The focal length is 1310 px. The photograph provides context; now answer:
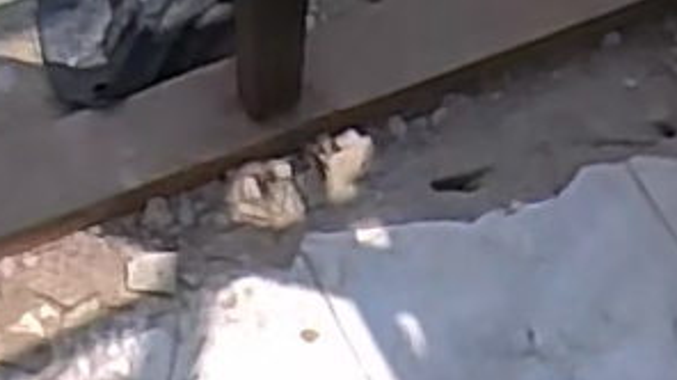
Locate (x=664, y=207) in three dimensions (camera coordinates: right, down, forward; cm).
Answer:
(38.4, 2.1, 161.8)

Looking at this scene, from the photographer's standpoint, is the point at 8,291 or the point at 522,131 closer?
the point at 8,291

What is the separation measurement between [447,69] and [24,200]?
547mm

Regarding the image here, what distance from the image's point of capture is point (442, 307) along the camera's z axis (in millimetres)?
1523

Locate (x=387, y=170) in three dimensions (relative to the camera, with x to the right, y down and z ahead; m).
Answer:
(0.058, -0.023, 1.590)

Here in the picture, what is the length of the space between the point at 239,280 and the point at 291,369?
0.121 metres

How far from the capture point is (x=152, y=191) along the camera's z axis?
152.0cm

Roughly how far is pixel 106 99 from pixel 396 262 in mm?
390

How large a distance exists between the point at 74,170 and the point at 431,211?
16.64 inches

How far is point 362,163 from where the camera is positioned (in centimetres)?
158.6

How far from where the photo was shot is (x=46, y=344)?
1.446 metres

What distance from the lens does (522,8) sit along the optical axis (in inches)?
67.89

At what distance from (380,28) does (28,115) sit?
1.504ft

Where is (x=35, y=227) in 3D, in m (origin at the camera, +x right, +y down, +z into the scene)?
(-0.351, 0.044, 1.496)

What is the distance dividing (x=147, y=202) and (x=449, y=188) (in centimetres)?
36.0

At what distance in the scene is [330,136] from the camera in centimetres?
158.0

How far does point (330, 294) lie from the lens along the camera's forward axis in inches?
59.56

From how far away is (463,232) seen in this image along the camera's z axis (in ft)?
5.128

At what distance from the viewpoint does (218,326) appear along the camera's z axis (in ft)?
4.845
